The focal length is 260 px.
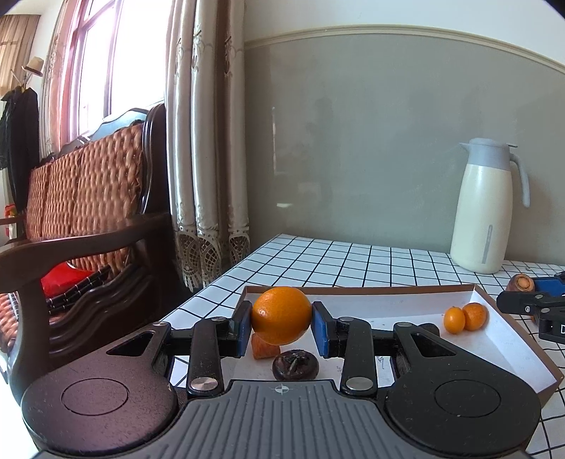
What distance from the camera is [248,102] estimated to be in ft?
2.251

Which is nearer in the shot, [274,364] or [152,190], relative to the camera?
[274,364]

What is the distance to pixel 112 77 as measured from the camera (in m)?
1.036

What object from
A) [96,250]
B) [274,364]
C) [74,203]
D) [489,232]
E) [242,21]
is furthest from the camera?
[74,203]

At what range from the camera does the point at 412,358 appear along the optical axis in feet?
0.218

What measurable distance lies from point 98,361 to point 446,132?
2.273 feet

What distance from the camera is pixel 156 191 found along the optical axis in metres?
0.694

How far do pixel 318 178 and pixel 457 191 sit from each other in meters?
0.355

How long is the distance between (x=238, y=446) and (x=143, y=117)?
903mm

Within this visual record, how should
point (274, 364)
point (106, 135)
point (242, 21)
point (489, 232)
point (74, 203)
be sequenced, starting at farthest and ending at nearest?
1. point (74, 203)
2. point (106, 135)
3. point (242, 21)
4. point (489, 232)
5. point (274, 364)

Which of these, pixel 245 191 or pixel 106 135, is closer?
pixel 245 191

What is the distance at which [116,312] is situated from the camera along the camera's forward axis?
0.563 metres

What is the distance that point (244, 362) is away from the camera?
0.251 meters

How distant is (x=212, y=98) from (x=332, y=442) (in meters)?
0.687

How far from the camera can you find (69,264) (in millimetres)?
844

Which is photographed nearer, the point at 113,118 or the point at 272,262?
the point at 272,262

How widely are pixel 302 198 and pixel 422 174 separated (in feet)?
1.040

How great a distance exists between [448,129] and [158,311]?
3.042 ft

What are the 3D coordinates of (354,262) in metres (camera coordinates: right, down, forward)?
(0.145, 0.067, 0.520)

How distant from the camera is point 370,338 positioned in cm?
8.3

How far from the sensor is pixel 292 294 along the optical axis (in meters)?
0.138

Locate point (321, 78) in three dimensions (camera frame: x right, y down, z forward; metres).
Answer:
(0.100, -0.390, 0.597)

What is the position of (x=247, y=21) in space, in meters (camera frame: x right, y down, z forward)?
(-0.107, -0.645, 0.625)
